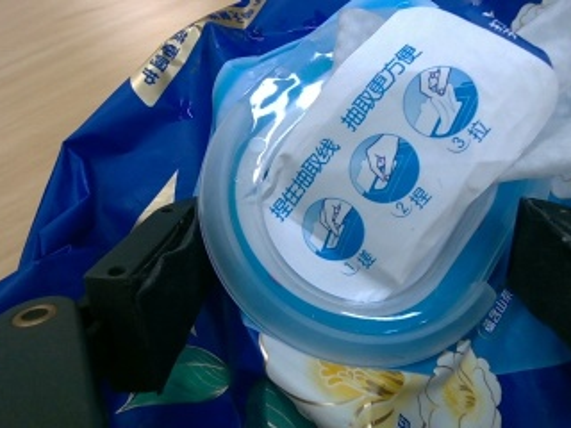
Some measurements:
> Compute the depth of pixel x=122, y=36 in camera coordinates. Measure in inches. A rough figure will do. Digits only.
7
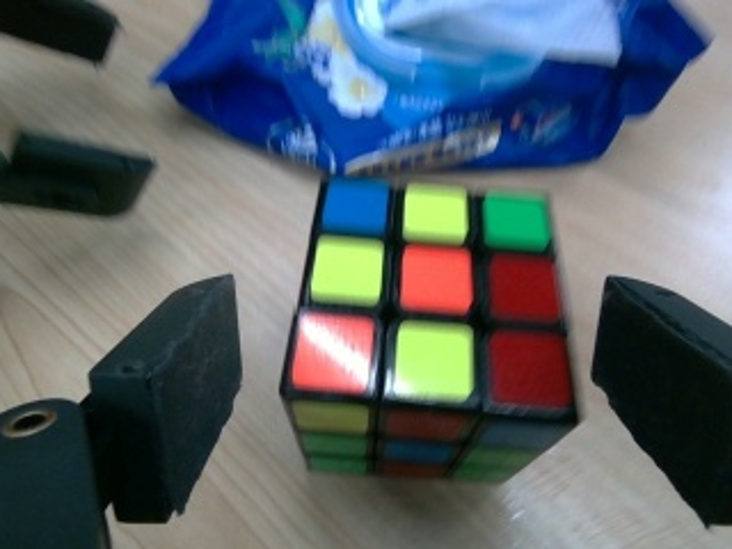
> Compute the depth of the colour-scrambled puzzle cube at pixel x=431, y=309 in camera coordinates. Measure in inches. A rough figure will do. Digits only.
4
